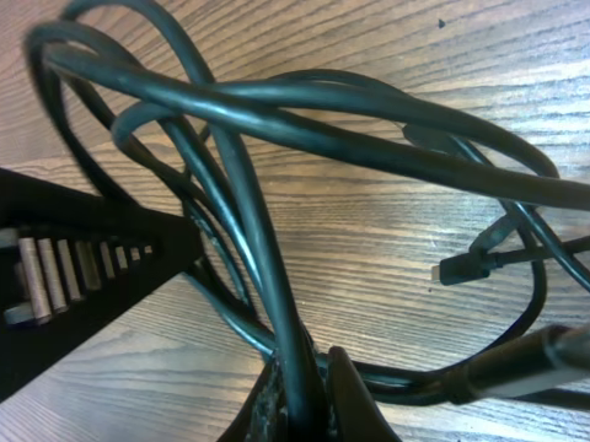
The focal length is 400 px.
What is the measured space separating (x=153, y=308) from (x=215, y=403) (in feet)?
0.309

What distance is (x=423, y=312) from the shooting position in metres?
0.201

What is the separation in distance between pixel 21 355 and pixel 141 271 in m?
0.041

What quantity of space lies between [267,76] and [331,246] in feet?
0.369

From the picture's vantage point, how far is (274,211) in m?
0.254

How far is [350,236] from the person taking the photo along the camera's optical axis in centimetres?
22.3

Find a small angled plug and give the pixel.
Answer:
(466,267)

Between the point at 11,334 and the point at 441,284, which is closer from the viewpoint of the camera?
the point at 11,334

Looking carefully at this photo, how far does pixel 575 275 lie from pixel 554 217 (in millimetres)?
26

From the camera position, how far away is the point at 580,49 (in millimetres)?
153

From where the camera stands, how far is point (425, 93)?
0.191m

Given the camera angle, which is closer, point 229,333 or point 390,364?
point 390,364

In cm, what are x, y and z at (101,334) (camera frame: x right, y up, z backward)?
(-18.4, -10.8, -39.3)

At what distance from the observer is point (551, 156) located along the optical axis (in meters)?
0.161

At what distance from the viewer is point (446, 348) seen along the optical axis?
0.641 ft

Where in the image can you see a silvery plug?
[583,350]

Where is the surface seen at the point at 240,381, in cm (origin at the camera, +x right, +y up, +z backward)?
(-3.8, -11.3, -28.5)

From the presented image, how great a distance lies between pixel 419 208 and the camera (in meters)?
0.198

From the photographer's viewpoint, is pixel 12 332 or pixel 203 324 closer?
pixel 12 332
